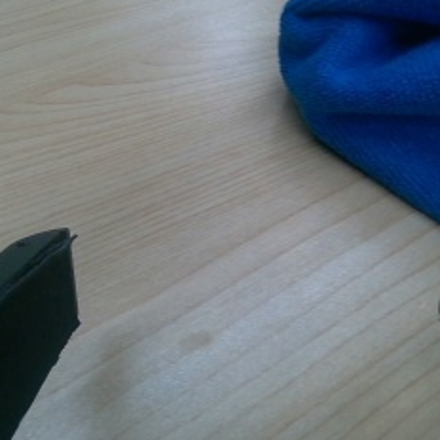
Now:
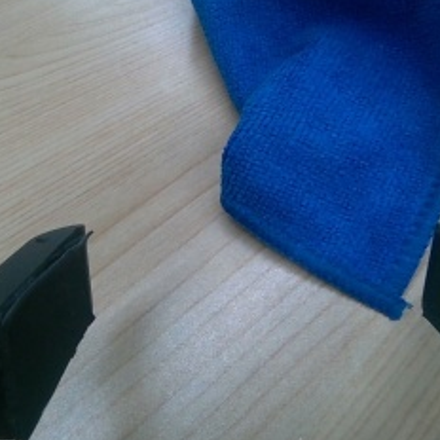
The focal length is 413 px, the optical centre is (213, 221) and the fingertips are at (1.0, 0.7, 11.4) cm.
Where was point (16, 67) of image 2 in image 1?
[148, 73]
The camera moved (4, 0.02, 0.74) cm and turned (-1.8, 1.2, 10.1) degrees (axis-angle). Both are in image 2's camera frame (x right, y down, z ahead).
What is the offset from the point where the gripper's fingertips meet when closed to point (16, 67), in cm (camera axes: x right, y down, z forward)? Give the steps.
In image 1: (148, 73)
Lens distortion: small
Without the rotation = (148, 73) rotated by (1.8, -1.2, -10.1) degrees = (112, 72)
Parallax in x = 112 - 16 = 96 px
Pixels from centre = 112 - 213 = -101 px
Depth = (focal length * move right - pixels from centre * move ahead) / parallax = (413 * 4 - (-101) * 0.74) / 96 = (1652 - (-74.74)) / 96 = 1726.74 / 96 = 18.0 cm
Right of the camera = (x - centre x) * depth / focal length = (16 - 213) * 18.0 / 413 = -8.6 cm
Down from the camera = (y - centre y) * depth / focal length = (67 - 221) * 18.0 / 413 = -6.7 cm
Offset = (right, down, depth) - fingertips = (-8.6, -6.7, 18.0) - (1.0, 0.7, 11.4) = (-9.6, -7.4, 6.6) cm
Between the fingers? no
